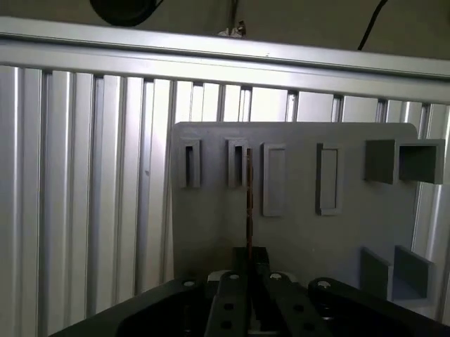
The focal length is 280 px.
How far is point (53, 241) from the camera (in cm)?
22.9
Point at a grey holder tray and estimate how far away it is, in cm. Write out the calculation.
Position in the image: (325, 203)
Edge pixels: (172, 194), (413, 212)
Size in pixels = √((413 - 172)² + (212 - 194)²) = 242 px
Physical size ≈ 20.8 cm
Distance from the camera = focal length · physical size / size in pixels = 280 · 20.8 / 242 = 24.1 cm
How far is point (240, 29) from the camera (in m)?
0.684
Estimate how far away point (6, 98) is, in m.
0.217
